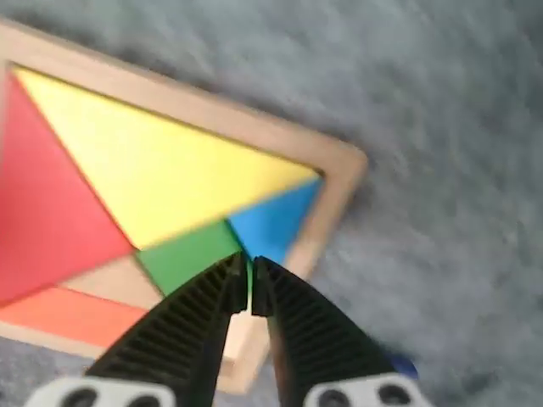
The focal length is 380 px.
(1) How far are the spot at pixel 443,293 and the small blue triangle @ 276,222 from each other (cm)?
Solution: 7.9
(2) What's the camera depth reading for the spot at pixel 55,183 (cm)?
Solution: 13.6
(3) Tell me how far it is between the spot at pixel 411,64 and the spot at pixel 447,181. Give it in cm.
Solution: 4.5
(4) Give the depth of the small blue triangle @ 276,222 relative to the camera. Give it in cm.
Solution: 14.2
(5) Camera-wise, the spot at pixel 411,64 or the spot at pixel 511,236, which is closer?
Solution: spot at pixel 411,64
